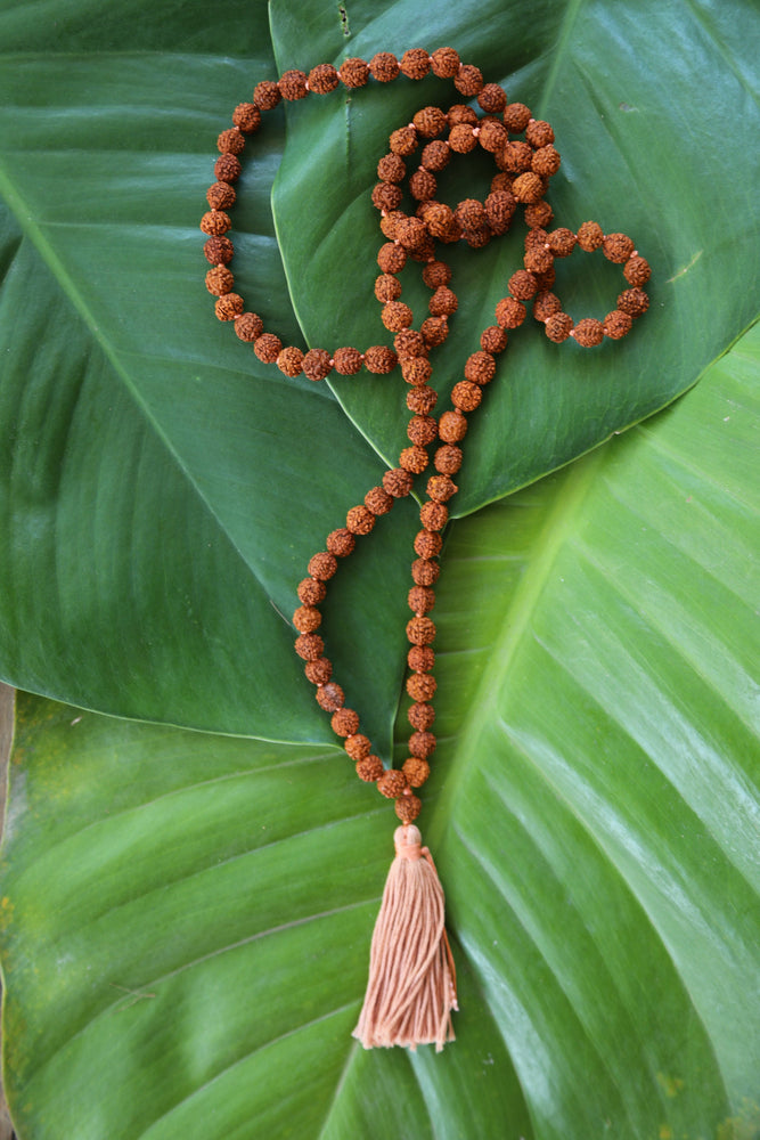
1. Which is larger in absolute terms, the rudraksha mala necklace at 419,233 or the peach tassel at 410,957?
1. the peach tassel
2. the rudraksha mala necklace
2
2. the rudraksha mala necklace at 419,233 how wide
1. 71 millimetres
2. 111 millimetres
2
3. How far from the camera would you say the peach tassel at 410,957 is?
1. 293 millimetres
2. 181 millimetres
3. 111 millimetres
1
